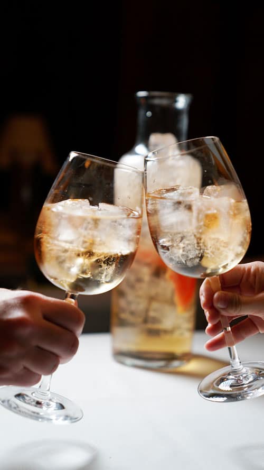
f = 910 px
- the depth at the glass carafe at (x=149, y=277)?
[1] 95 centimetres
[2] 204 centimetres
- 1
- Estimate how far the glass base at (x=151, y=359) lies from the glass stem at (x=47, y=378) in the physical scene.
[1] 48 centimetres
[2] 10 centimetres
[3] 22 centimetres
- 3
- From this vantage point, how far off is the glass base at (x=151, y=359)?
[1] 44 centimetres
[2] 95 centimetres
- 2
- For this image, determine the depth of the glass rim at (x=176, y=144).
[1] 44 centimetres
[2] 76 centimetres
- 2
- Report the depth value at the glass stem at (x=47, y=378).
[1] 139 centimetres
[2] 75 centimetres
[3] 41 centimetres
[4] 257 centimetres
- 2
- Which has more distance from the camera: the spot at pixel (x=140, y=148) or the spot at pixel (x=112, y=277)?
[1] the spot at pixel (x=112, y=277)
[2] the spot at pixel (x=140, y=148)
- 2
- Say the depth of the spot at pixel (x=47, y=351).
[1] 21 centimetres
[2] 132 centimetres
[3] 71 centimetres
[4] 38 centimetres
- 3
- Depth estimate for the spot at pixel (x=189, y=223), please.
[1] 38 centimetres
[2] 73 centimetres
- 2
